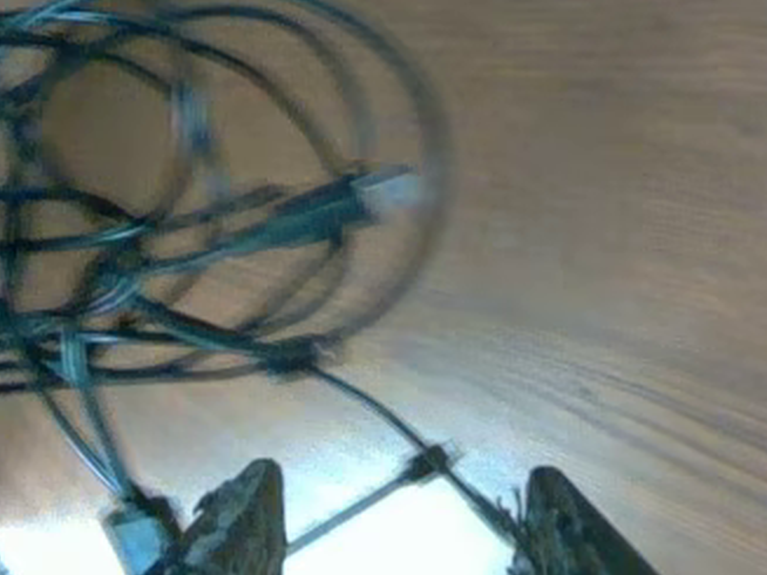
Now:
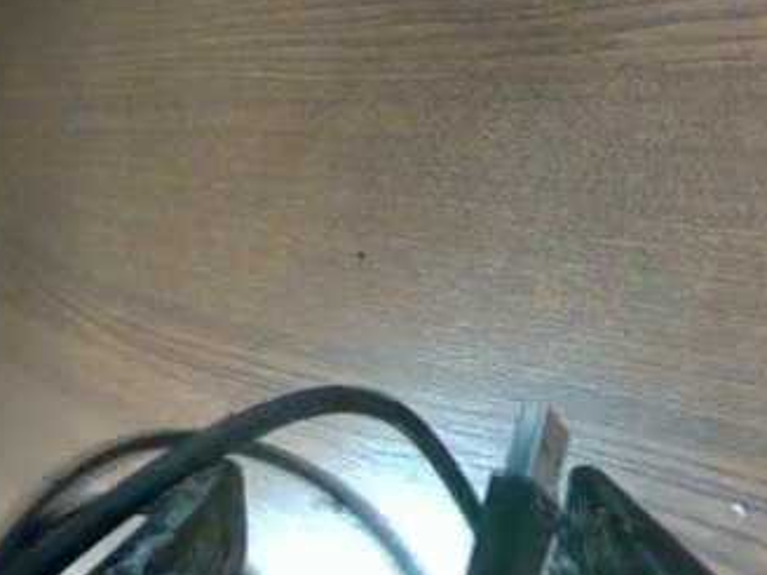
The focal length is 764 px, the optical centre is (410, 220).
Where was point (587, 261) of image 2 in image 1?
[535, 213]
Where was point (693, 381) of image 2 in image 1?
[592, 298]
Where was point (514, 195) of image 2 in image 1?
[493, 165]
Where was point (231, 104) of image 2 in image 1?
[302, 86]
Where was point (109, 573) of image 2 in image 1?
on the gripper
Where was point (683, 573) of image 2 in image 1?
on the gripper
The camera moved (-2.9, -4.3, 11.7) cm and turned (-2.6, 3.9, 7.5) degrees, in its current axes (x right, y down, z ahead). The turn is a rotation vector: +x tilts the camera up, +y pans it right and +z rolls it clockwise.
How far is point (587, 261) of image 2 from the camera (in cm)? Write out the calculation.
In image 1: (535, 213)
Lens distortion: small
Without the rotation = (535, 213) rotated by (2.6, -3.9, -7.5) degrees = (478, 166)
Disparity in x = 478 - 587 = -109 px
Pixels from centre = 478 - 410 = 68 px
Depth = (focal length * move right - pixels from centre * move ahead) / disparity = (764 * (-2.9) - 68 * 11.7) / (-109) = (-2215.6 - 795.6) / (-109) = -3011.2 / (-109) = 27.6 cm
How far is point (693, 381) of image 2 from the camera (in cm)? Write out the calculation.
In image 1: (592, 298)
Lens distortion: small
Without the rotation = (592, 298) rotated by (2.6, -3.9, -7.5) degrees = (544, 242)
Disparity in x = 544 - 693 = -149 px
Pixels from centre = 544 - 410 = 134 px
Depth = (focal length * move right - pixels from centre * move ahead) / disparity = (764 * (-2.9) - 134 * 11.7) / (-149) = (-2215.6 - 1567.8) / (-149) = -3783.4 / (-149) = 25.4 cm
